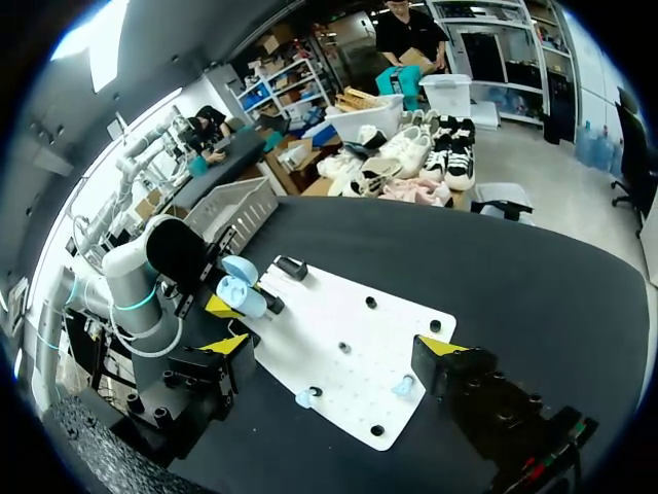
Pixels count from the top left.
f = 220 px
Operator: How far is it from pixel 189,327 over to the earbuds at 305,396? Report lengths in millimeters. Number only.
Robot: 343
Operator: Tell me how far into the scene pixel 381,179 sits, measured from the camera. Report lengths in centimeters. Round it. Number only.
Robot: 72
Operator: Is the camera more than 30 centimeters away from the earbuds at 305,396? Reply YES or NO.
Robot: NO.
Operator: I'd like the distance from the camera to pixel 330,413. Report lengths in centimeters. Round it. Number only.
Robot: 19
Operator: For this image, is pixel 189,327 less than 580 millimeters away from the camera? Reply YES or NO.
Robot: YES.
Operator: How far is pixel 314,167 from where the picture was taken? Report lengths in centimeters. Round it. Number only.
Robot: 179
